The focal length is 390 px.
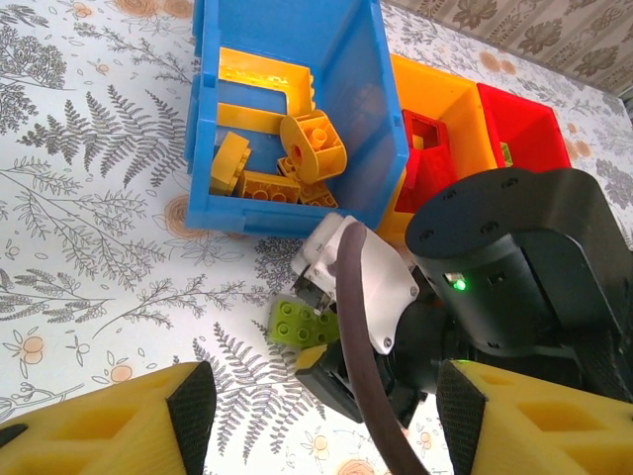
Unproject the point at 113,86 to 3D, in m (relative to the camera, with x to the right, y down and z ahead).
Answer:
(-0.184, -0.135, 0.340)

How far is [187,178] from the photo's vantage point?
1.098ft

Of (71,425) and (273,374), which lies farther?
(273,374)

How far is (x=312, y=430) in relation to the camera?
0.30m

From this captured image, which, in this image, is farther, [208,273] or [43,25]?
[43,25]

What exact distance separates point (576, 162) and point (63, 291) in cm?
67.3

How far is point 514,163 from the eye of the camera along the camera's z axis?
1.599 ft

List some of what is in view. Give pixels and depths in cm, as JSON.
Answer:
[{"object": "large blue plastic bin", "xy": [347, 90], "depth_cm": 37.1}]

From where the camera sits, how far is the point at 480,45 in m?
0.60

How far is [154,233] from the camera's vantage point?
1.008 ft

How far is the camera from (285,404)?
0.30 m

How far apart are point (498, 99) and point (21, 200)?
46.5cm

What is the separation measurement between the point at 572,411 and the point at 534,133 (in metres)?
0.48

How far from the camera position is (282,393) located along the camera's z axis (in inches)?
11.80

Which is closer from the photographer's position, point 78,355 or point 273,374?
point 78,355

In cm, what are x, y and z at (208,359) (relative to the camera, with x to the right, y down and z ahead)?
(-8.4, 9.1, 28.8)

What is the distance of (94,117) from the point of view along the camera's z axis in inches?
12.70

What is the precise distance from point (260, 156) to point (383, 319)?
21.2 centimetres
